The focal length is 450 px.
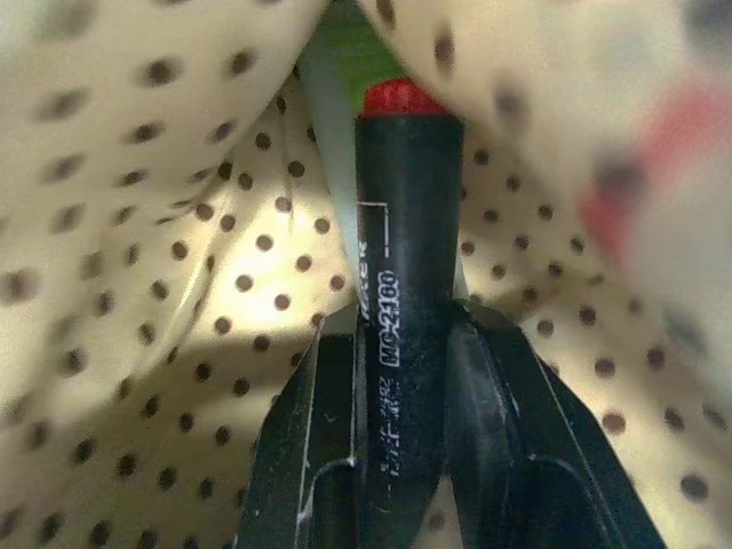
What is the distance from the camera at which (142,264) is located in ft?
0.32

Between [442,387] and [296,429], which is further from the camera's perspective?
[442,387]

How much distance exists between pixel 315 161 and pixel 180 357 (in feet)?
0.18

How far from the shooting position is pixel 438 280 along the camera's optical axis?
82 millimetres

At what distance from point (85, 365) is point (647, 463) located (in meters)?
0.12

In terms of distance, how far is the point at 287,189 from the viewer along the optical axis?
11.0 centimetres

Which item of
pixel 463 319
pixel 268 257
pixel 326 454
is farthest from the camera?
pixel 268 257

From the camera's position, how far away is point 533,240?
11.8 centimetres

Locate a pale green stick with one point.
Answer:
[333, 127]

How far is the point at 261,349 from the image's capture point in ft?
0.35

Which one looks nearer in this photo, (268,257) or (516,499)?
(516,499)

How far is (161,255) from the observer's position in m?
0.10

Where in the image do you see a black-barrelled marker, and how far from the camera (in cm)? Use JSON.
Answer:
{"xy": [405, 297], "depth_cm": 8.2}

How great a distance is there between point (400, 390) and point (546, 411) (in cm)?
2.8

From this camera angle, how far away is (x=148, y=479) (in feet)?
0.30

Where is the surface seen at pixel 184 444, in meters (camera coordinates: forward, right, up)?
(0.097, -0.037, -0.037)

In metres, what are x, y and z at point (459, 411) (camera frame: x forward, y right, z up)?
(0.076, 0.017, -0.023)

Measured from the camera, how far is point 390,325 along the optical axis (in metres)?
0.08
